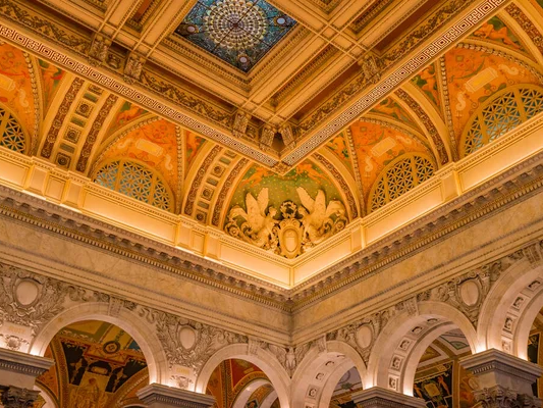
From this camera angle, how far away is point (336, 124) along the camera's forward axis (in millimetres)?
12448

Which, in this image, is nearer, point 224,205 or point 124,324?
point 124,324

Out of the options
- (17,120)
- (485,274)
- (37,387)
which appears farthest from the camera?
(37,387)

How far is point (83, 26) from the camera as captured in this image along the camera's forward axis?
36.2 ft

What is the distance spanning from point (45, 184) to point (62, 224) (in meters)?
1.02

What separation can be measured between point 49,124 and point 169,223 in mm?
3269

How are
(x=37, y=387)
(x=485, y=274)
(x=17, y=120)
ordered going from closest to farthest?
1. (x=485, y=274)
2. (x=17, y=120)
3. (x=37, y=387)

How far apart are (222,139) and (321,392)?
6067 mm

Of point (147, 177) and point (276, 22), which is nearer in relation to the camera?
point (276, 22)

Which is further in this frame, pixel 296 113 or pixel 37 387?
pixel 37 387

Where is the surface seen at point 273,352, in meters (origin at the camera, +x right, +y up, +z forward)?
(0.05, -3.32, 13.98)

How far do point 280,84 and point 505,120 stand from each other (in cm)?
438

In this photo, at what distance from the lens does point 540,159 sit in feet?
33.4

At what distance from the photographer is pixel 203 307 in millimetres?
13240

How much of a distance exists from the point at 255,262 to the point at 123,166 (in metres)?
3.76

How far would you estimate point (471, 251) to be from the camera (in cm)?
1114

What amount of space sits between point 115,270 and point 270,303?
12.6 ft

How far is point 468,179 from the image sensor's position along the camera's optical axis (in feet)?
39.6

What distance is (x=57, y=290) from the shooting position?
11438 mm

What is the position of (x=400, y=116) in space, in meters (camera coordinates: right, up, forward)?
(2.76, 1.86, 13.32)

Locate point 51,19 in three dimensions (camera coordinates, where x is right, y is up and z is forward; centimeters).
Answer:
(-379, 317, 1078)

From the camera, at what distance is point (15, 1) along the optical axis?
10408 millimetres

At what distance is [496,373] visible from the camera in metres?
9.84
